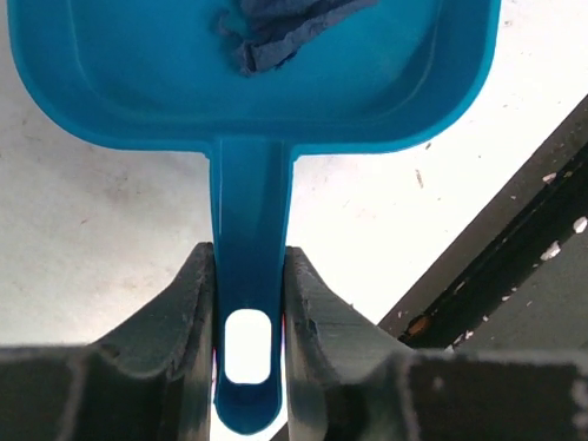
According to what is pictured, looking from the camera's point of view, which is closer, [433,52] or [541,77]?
[433,52]

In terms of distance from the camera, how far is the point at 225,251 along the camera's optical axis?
0.407 feet

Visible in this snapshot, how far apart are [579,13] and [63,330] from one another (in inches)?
8.24

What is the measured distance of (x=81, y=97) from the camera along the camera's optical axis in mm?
126

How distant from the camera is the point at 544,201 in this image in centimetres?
18.0

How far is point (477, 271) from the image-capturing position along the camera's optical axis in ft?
0.628

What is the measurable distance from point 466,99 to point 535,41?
0.055 meters

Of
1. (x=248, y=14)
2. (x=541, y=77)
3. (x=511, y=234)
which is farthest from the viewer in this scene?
(x=511, y=234)

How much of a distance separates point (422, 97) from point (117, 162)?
3.96 inches

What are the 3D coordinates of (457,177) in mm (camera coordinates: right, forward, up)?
(55, 174, 15)

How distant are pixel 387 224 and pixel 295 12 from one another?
0.082m

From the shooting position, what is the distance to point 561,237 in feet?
0.602

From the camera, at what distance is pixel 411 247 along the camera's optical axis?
0.185 m

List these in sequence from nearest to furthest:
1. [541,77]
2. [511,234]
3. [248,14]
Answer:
1. [248,14]
2. [541,77]
3. [511,234]

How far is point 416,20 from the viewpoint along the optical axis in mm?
136

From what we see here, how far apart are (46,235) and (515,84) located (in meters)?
0.167

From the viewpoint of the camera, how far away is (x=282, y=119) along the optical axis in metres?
0.136

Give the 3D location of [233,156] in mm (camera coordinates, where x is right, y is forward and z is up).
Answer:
(-15, 120, 15)

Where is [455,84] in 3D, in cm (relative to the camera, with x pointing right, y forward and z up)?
(4.0, 12.6, 3.4)

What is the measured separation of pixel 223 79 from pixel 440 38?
0.058 m

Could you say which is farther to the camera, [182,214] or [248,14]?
[182,214]

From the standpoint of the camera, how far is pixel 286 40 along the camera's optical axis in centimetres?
12.8
